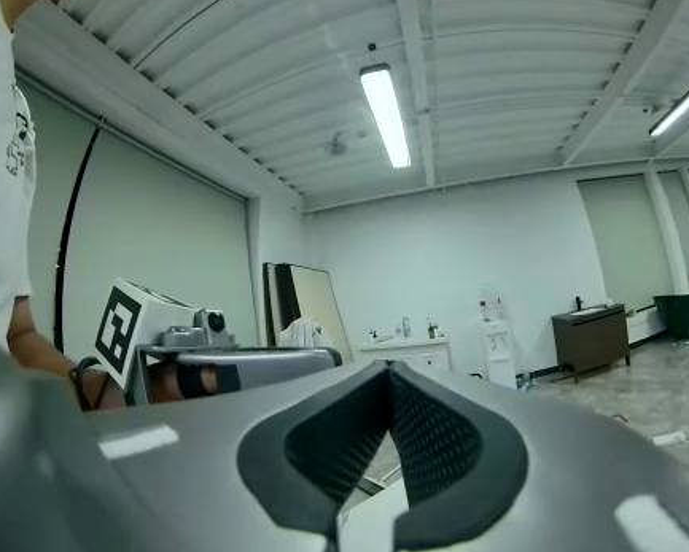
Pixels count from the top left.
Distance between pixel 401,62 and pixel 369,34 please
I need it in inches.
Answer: 13.9
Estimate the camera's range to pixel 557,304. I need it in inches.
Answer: 95.2
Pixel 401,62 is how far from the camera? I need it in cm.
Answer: 138.1
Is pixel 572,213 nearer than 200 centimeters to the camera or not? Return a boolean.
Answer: false
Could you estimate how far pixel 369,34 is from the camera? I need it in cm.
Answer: 116.1
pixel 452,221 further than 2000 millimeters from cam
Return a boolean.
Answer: true
